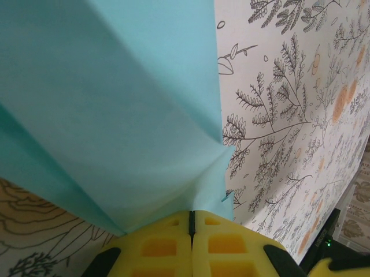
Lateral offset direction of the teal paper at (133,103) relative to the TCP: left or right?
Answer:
left
